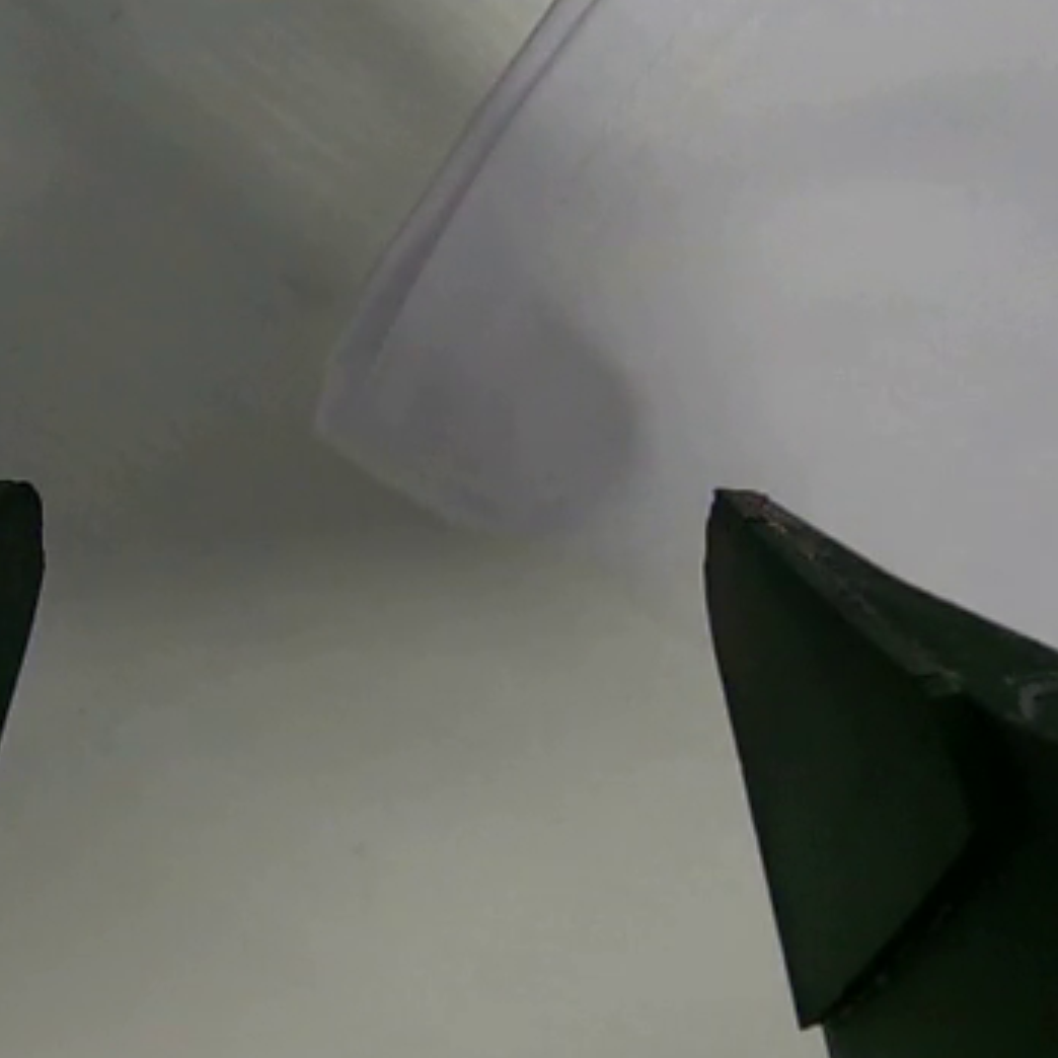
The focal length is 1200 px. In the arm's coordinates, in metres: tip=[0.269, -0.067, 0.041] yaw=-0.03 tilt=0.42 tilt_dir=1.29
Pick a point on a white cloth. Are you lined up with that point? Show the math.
White cloth: at (934, 186)
Going straight down, the gripper lands at: (351, 392)
Gap right in the picture ≈ 0.082 m
Gap up in the picture ≈ 0.030 m
Picture right, in the arm's axes = (cos(yaw), sin(yaw)) = (cos(-0.03), sin(-0.03)) = (1.000, -0.030)
Picture up, in the arm's axes = (-sin(yaw), cos(yaw)) = (0.030, 1.000)
Move = gap right × picture right + gap up × picture up = 0.082 × (1.000, -0.030) + 0.030 × (0.030, 1.000) = (0.083, 0.028) m
Goal = tip + move = (0.269, -0.067) + (0.083, 0.028) = (0.352, -0.039) m
Distance to move = √(0.083² + 0.028²) = 0.088 m
Lined up (within 0.02 m)? 0.088 ≥ 0.02, so no
